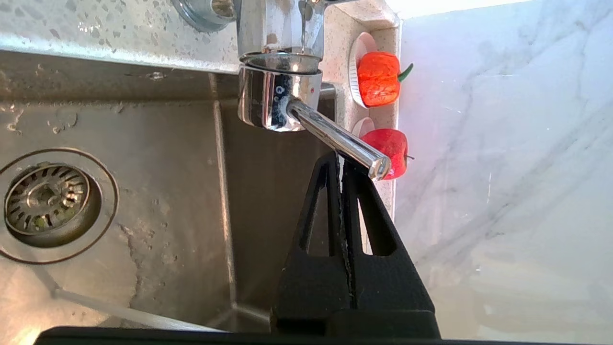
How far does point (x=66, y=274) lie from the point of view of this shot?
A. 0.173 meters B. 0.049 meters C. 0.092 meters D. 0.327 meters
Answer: D. 0.327 meters
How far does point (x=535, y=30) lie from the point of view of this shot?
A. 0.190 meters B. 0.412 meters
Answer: B. 0.412 meters
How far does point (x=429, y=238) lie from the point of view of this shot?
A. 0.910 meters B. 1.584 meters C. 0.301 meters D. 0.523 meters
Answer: D. 0.523 meters
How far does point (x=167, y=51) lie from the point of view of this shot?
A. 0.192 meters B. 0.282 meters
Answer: A. 0.192 meters
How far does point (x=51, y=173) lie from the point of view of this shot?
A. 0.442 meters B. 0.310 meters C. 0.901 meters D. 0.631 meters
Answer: B. 0.310 meters
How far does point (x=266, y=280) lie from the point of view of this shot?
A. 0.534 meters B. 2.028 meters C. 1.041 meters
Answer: A. 0.534 meters
